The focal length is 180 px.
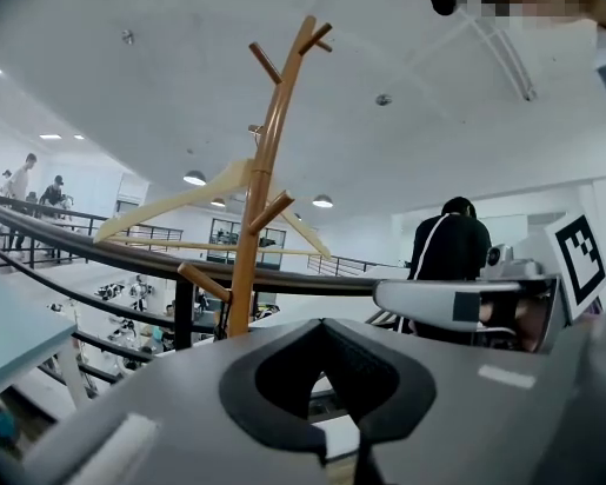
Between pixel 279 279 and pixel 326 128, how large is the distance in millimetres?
3365

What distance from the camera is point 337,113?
102.86 inches

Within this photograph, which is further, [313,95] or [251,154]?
[251,154]

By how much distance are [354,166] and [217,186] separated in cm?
427.5

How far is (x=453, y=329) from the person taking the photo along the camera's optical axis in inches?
3.23

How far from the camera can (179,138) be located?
342.9cm

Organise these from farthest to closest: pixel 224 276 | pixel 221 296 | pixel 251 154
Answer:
pixel 251 154 → pixel 224 276 → pixel 221 296

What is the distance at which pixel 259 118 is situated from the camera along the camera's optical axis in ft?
9.830

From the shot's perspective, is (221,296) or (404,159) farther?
(404,159)

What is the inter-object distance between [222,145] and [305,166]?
2.109 metres

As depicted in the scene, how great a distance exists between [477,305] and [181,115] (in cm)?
459.3

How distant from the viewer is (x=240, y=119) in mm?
3036

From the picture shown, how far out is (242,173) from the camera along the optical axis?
273mm

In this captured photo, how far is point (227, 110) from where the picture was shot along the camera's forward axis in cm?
278.4

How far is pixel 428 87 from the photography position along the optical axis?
1.641m

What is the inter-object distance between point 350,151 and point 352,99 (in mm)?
1280

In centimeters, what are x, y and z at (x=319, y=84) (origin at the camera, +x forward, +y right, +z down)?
(211.0, 19.5, -239.9)

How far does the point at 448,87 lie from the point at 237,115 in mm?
3690

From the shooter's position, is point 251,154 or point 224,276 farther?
point 251,154

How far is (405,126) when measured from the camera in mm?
2473

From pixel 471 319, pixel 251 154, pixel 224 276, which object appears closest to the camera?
pixel 471 319

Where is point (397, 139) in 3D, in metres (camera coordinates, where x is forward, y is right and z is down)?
(2.814, 1.789, -1.997)

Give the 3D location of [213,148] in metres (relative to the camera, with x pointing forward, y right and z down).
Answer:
(3.908, -2.277, -2.297)
